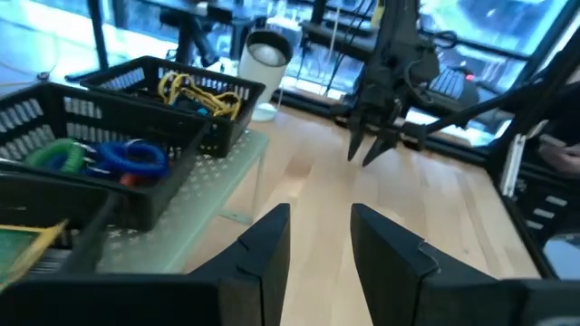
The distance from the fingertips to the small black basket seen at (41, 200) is 18.6 centimeters.
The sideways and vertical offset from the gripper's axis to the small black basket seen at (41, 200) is 17.0 centimeters to the left and 2.8 centimeters down.
